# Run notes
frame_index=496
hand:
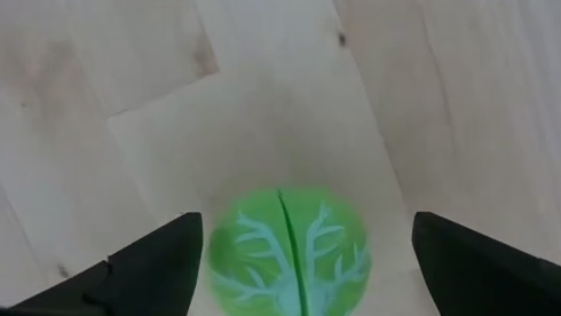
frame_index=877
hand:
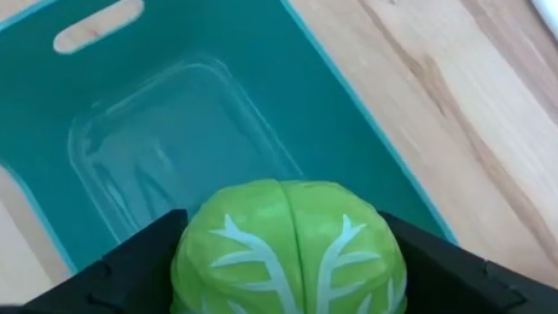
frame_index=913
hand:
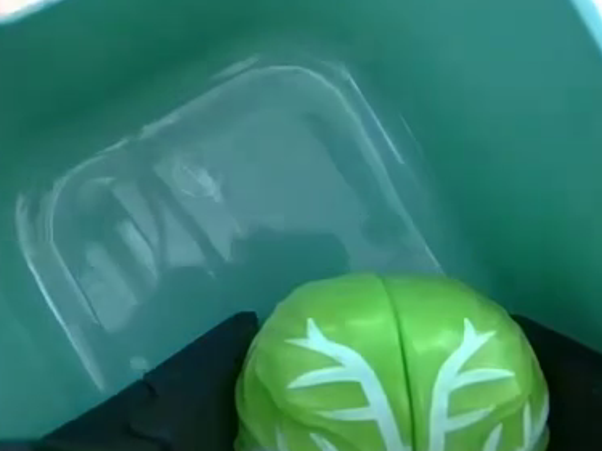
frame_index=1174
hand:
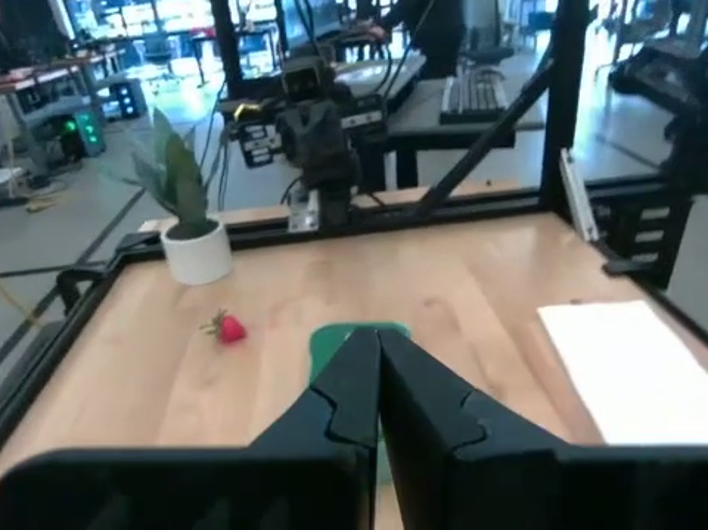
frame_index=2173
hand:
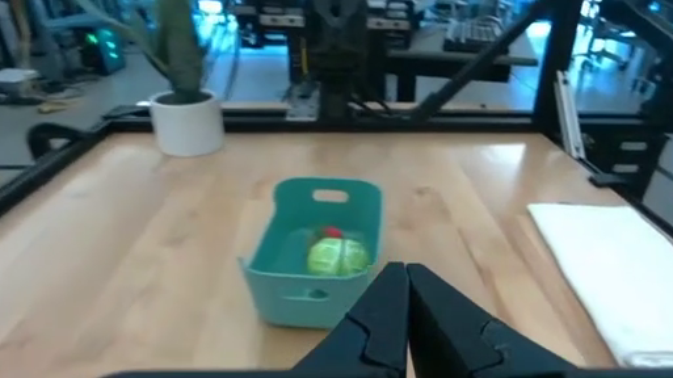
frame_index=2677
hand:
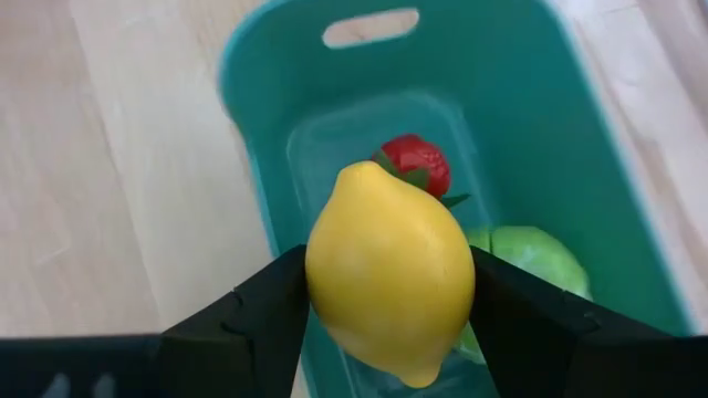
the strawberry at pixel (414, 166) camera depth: 0.127 metres.
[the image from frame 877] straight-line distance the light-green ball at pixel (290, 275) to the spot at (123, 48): 0.120 metres.
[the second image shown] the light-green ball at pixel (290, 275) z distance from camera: 0.073 metres.
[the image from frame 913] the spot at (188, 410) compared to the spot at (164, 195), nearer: The spot at (188, 410).
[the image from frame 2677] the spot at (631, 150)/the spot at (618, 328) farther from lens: The spot at (631, 150).
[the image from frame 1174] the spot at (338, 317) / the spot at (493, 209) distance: 0.359 metres.
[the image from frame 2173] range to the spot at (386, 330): 0.068 metres.
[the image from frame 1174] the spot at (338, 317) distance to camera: 0.605 metres.
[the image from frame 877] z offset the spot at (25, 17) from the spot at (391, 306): 0.032 metres.
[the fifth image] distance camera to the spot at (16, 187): 0.513 metres.
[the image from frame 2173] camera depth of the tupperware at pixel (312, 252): 0.347 metres.
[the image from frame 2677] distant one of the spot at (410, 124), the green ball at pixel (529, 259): The spot at (410, 124).
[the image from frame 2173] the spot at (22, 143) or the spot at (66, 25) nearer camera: The spot at (22, 143).
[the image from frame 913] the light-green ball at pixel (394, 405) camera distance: 0.070 metres.
